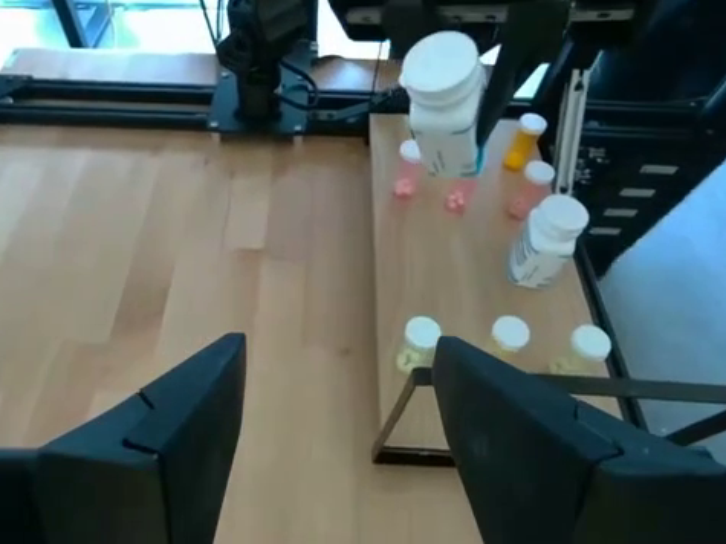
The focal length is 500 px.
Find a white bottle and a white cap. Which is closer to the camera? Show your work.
White bottle: pixel (543, 248), depth: about 42.0 cm
White cap: pixel (590, 340), depth: about 37.3 cm
Depths: 37.3 < 42.0
Closer to the camera: white cap
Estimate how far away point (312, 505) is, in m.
0.403
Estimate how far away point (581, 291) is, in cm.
46.4
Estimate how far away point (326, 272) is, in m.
0.537
